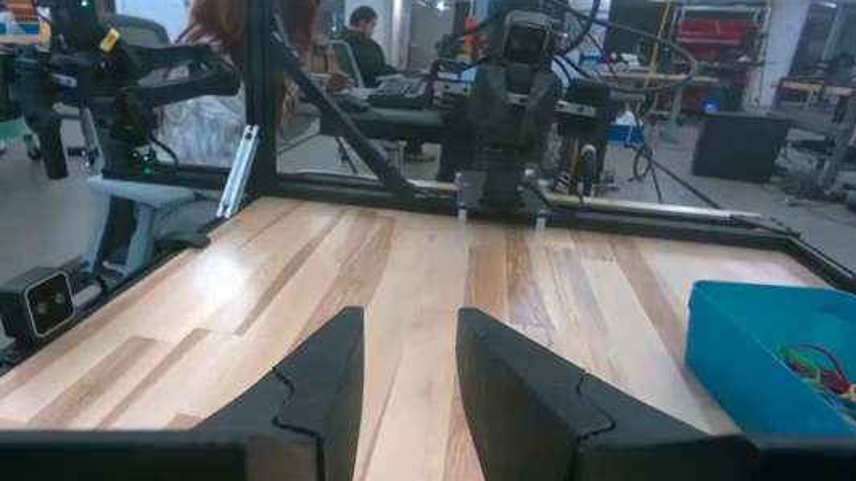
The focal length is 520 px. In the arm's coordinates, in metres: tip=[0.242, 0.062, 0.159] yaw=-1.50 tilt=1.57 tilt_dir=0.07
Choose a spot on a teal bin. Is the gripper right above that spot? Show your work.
Teal bin: pixel (787, 409)
Spot straight below the gripper: below the picture
Error right in the picture ≈ 0.254 m
Error up in the picture ≈ 0.157 m
Picture right, in the arm's axes = (cos(yaw), sin(yaw)) = (cos(-1.50), sin(-1.50)) = (0.071, -0.997)
Picture up, in the arm's axes = (-sin(yaw), cos(yaw)) = (0.997, 0.071)
Move = error right · picture right + error up · picture up = 0.254 · (0.071, -0.997) + 0.157 · (0.997, 0.071) = (0.175, -0.242) m
New position = tip + move = (0.242, 0.062) + (0.175, -0.242) = (0.417, -0.180) m
Length of the move = √(0.175² + (-0.242)²) = 0.299 m
Lined up (within 0.02 m)? 0.299 ≥ 0.02, so no
